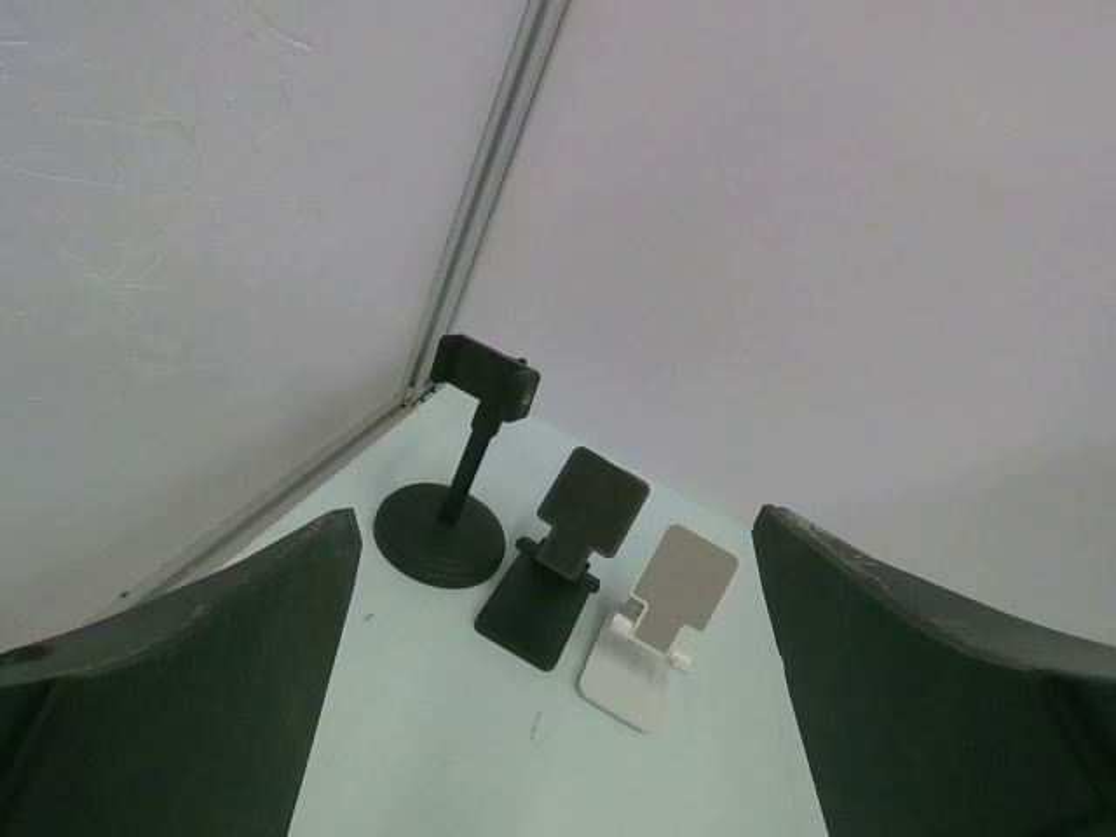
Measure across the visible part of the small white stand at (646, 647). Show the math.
Actual span ≈ 14.5 cm
Endpoints: (611, 713), (704, 540)
Apparent span = √((704 − 611)² + (713 − 540)²) = 196 px
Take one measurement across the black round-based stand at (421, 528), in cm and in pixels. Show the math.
Actual span ≈ 11.0 cm
Endpoints: (377, 510), (501, 562)
Apparent span = √((501 − 377)² + (562 − 510)²) = 134 px
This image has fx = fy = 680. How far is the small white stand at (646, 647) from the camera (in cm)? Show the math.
Distance = focal length × actual span ÷ apparent span = 680 × 14.5 ÷ 196 = 50.3 cm
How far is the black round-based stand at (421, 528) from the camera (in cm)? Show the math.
Distance = focal length × actual span ÷ apparent span = 680 × 11.0 ÷ 134 = 55.8 cm
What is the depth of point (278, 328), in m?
0.48
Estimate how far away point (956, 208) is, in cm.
59.4
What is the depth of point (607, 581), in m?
0.62
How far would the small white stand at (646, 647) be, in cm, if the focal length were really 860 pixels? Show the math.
Distance = focal length × actual span ÷ apparent span = 860 × 14.5 ÷ 196 = 63.6 cm
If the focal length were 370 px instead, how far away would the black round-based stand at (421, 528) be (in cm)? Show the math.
Distance = focal length × actual span ÷ apparent span = 370 × 11.0 ÷ 134 = 30.4 cm
